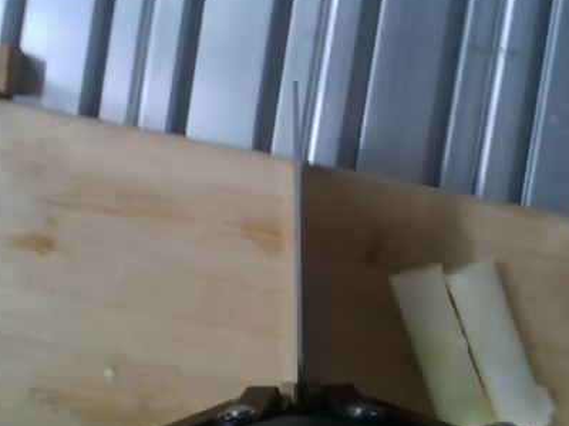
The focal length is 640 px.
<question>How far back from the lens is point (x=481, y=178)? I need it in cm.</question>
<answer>The scene depth at point (x=481, y=178) is 28.6 cm.</answer>
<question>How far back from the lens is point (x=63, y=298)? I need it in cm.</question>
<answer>The scene depth at point (x=63, y=298) is 28.9 cm.</answer>
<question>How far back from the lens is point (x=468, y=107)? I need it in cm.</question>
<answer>The scene depth at point (x=468, y=107) is 28.7 cm.</answer>
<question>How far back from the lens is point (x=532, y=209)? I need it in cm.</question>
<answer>The scene depth at point (x=532, y=209) is 27.9 cm.</answer>
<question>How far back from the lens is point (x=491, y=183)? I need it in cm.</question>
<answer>The scene depth at point (x=491, y=183) is 28.6 cm.</answer>
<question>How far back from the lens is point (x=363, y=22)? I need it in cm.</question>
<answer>The scene depth at point (x=363, y=22) is 28.9 cm.</answer>
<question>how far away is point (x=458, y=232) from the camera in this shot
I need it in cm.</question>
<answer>The estimated depth of point (x=458, y=232) from the camera is 28.1 cm.</answer>
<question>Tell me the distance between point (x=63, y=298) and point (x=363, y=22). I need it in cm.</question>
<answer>The straight-line distance between point (x=63, y=298) and point (x=363, y=22) is 18.2 cm.</answer>
